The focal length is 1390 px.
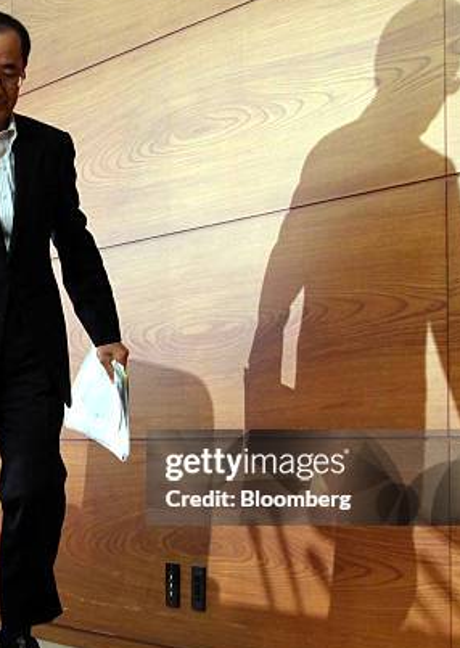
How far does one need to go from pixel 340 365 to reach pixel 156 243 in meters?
0.74

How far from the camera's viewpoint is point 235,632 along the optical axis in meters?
2.99

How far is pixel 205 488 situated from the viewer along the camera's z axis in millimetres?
3104

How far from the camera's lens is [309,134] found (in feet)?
9.53

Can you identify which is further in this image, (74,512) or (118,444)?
(74,512)

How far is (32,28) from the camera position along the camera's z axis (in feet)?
12.8

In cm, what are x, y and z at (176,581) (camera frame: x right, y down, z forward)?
(-12, 59, 318)

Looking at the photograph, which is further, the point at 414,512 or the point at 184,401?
the point at 184,401

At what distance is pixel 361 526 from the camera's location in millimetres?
2706

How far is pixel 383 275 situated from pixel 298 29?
2.01 feet

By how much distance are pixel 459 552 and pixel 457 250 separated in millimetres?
543

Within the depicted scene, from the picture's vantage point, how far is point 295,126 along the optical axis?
9.66 feet

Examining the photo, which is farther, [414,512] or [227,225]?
[227,225]

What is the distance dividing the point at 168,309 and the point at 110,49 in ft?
2.45

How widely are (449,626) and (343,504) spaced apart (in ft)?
1.18

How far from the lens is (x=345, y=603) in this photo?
2.73 m

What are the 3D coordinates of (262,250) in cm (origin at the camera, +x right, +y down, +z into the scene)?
(7, -16, 301)

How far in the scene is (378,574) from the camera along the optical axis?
2.66 m

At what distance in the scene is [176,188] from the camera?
329 cm

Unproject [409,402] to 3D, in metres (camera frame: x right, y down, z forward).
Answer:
(0.34, 0.15, 2.62)

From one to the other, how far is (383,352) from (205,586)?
2.48ft
